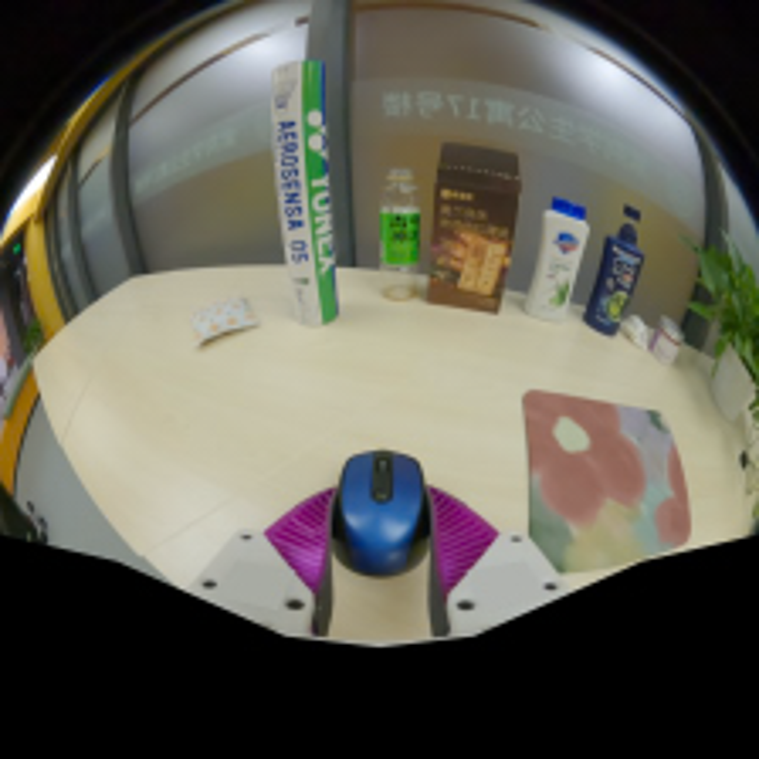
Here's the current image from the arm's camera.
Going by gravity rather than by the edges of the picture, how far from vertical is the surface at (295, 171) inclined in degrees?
0°.
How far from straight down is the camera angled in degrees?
47°.
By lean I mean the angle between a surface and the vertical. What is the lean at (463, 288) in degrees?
1°.
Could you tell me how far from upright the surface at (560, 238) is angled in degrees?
0°.
